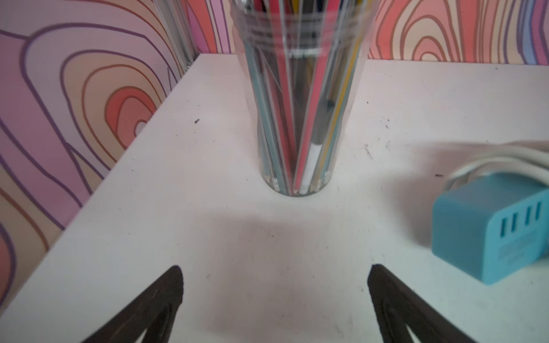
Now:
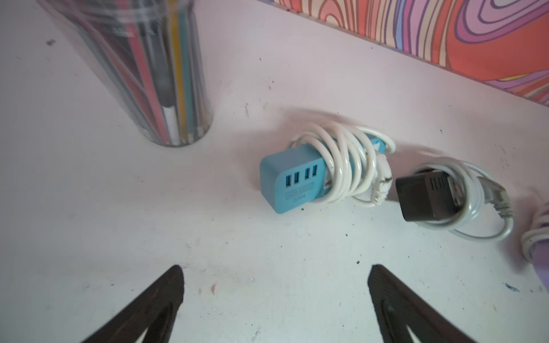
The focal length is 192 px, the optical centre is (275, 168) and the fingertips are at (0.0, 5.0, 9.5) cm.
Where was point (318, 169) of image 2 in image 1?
[542, 208]
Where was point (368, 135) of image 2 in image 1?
out of view
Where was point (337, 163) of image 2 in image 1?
out of view
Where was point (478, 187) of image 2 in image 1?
out of view
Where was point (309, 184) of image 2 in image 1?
[530, 235]
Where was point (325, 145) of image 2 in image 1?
[545, 169]
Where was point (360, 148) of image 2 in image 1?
out of view
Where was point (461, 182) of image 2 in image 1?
out of view
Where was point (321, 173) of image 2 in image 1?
[545, 215]
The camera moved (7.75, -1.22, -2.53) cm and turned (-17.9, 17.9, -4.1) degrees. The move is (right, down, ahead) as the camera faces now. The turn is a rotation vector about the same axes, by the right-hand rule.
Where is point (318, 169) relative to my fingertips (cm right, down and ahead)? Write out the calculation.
In image 1: (542, 208)
Lens distortion: small
Corrected for the turn = (542, 208) rotated by (17.9, -17.9, 4.1) degrees = (413, 156)
Disparity in x = 413 - 318 = 95 px
Pixels from centre = 413 - 275 = 138 px
Depth = (focal length * move right - pixels from centre * move ahead) / disparity = (192 * 7.75 - 138 * (-2.53)) / 95 = (1488 - (-349.14)) / 95 = 1837.14 / 95 = 19.3 cm
Right of the camera = (x - centre x) * depth / focal length = (318 - 275) * 19.3 / 192 = 4.3 cm
Down from the camera = (y - centre y) * depth / focal length = (169 - 168) * 19.3 / 192 = 0.1 cm
Offset = (right, down, depth) - fingertips = (4.3, 0.1, 19.3) - (0.0, 5.0, 9.5) = (4.3, -4.9, 9.8) cm
Between the fingers? no
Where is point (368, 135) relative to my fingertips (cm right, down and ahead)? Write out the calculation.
In image 1: out of view, so can't triangulate
Estimated depth ~ 22.1 cm
Right of the camera = (x - centre x) * depth / focal length = (368 - 275) * 22.1 / 192 = 10.7 cm
Down from the camera = (y - centre y) * depth / focal length = (135 - 168) * 22.1 / 192 = -3.8 cm
Offset = (right, down, depth) - fingertips = (10.7, -3.8, 22.1) - (0.0, 5.0, 9.5) = (10.7, -8.8, 12.6) cm
Between the fingers? no
